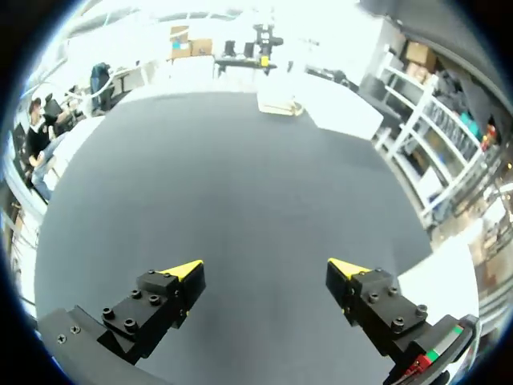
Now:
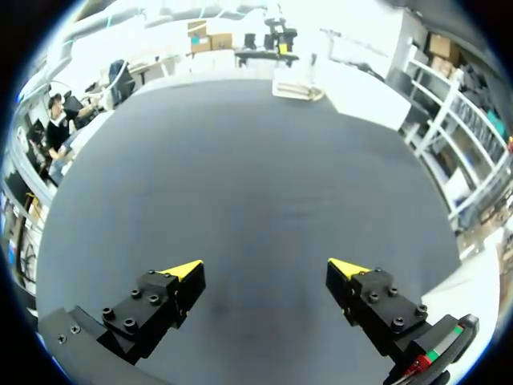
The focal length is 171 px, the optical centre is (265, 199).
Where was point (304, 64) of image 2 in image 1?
[281, 72]
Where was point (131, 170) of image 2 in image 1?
[136, 183]
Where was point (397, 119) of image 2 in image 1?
[370, 130]
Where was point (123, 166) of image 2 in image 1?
[125, 179]
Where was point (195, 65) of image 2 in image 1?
[174, 71]
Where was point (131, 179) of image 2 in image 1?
[138, 192]
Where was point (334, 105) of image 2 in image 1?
[314, 120]
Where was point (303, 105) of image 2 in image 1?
[286, 120]
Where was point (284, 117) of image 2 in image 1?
[271, 133]
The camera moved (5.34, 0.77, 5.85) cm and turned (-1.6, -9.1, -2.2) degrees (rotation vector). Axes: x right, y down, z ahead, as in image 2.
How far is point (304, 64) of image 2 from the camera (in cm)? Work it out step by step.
Same point in image 1: (281, 72)
Lens distortion: too large to triangulate
Estimated depth ≈ 192.1 cm
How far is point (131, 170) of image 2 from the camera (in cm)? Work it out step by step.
Same point in image 1: (136, 183)
Lens distortion: too large to triangulate
Estimated depth ≈ 28.4 cm
